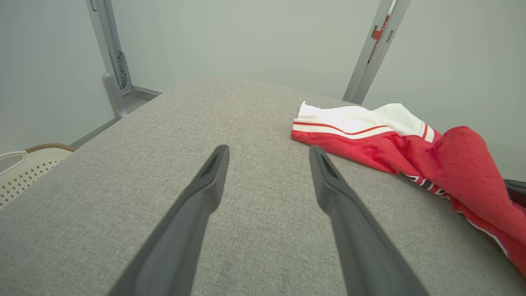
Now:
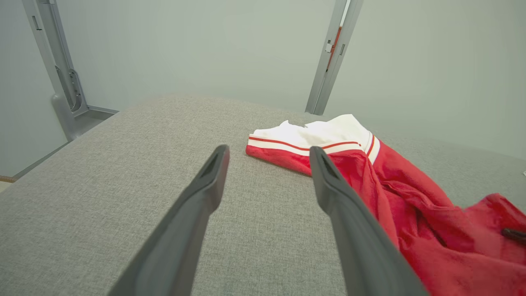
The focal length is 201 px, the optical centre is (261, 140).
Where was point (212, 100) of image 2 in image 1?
[254, 84]
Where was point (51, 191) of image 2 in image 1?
[116, 157]
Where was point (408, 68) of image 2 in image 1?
[463, 59]
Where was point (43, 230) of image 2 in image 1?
[111, 191]
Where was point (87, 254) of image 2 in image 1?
[151, 215]
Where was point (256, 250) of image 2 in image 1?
[305, 229]
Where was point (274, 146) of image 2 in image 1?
[322, 129]
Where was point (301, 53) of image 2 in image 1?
[344, 39]
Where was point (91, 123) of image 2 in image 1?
[134, 102]
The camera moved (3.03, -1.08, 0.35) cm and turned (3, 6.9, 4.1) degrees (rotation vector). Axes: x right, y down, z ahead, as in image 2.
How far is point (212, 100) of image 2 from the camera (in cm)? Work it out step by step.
Match in image 1: (254, 84)
Lens distortion: small
Without the rotation = (254, 84) rotated by (-3, -6.9, -4.1) degrees = (226, 96)
Shift in x = 226 - 212 = 14 px
Pixels from centre = 226 - 261 = -35 px
Depth = (focal length * move right - pixels from centre * move ahead) / shift = (201 * 3.03 - (-35) * 0.35) / 14 = (609.03 - (-12.25)) / 14 = 621.28 / 14 = 44.4 cm
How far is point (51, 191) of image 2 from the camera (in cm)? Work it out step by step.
Match in image 1: (116, 157)
Lens distortion: too large to triangulate
Estimated depth ≈ 21.0 cm
